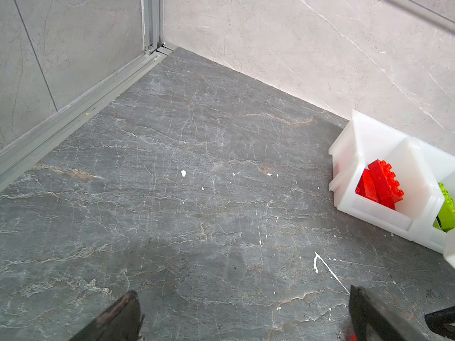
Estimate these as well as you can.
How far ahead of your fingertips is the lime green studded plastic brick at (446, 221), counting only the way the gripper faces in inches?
8.2 inches
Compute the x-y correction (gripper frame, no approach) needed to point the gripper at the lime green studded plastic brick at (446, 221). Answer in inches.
12.2 inches to the right, 4.5 inches down
